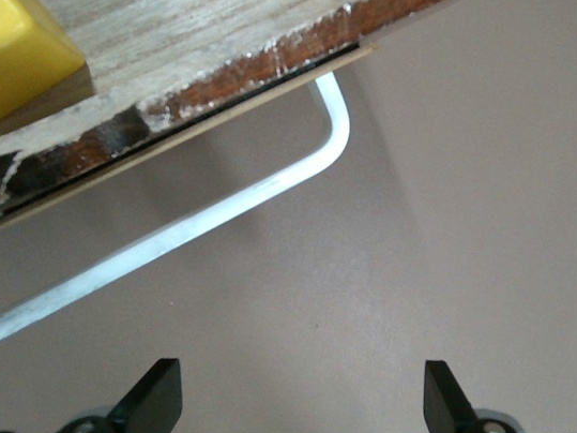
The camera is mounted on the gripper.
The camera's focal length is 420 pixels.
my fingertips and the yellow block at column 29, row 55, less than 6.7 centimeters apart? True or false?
false

